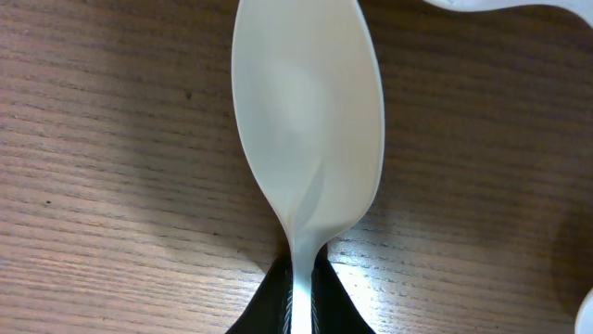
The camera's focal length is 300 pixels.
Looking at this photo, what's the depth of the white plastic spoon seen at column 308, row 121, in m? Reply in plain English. About 0.077 m.
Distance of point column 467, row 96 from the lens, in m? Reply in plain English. I'd say 0.075 m.
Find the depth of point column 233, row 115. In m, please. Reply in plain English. Somewhere near 0.078 m.
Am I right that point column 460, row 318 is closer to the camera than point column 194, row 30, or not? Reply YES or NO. NO.
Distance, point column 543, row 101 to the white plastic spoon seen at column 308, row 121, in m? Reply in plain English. Approximately 0.060 m.
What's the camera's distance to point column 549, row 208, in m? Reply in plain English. The depth is 0.086 m.
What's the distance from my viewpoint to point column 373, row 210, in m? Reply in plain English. I'd estimate 0.088 m.
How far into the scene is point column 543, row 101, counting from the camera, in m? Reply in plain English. 0.075 m.
